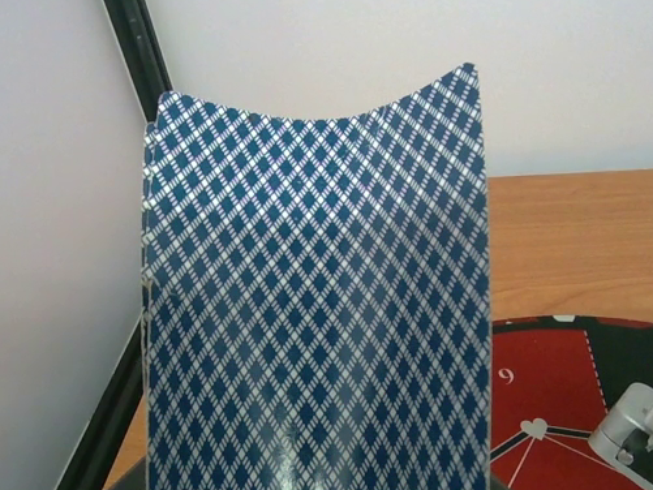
For this image, determine the depth of pixel (127,339).
A. 87 centimetres B. 29 centimetres C. 51 centimetres D. 17 centimetres
C. 51 centimetres
Is pixel (280,420) nearer the camera than pixel (101,65), or is it the reverse?
A. pixel (101,65) B. pixel (280,420)
B. pixel (280,420)
For the log: distance between pixel (562,50) and pixel (271,395)?
A. 32 centimetres B. 53 centimetres
B. 53 centimetres
Pixel (224,352) — depth?
A. 22 centimetres B. 12 centimetres C. 38 centimetres D. 7 centimetres
D. 7 centimetres
